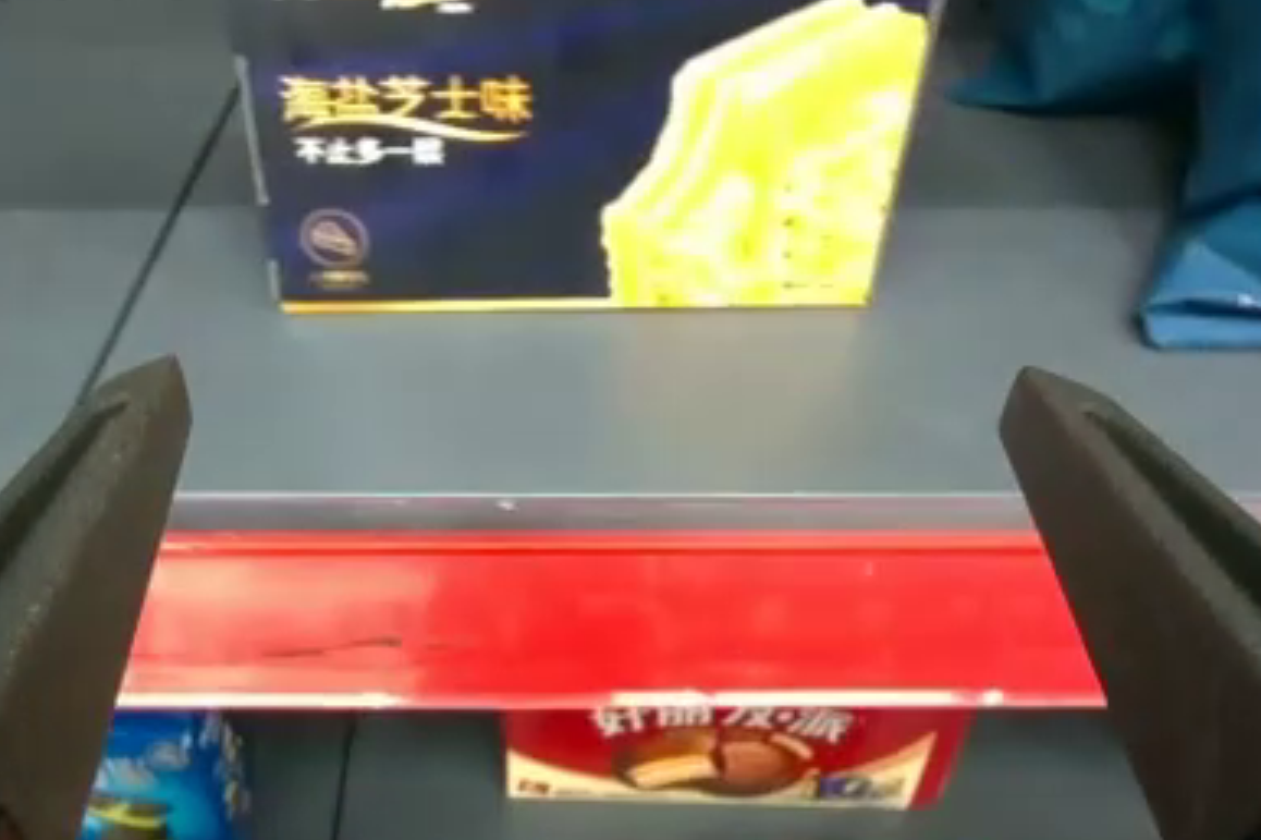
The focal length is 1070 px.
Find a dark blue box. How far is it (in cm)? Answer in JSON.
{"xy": [583, 86], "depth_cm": 24.6}
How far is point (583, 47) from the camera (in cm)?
24.0
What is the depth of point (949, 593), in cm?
23.1
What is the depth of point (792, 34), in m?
0.238
